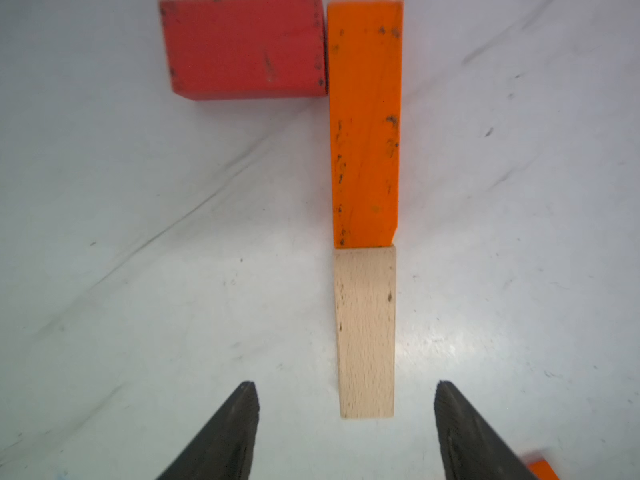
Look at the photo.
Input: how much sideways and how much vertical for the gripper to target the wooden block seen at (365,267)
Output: right 1.1 centimetres and up 2.5 centimetres
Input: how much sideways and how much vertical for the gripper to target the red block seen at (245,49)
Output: left 3.4 centimetres and up 10.2 centimetres
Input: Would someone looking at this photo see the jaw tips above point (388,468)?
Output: yes
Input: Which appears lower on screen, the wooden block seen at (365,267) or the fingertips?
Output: the fingertips
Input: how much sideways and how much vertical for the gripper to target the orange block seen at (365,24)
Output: right 0.9 centimetres and up 10.9 centimetres
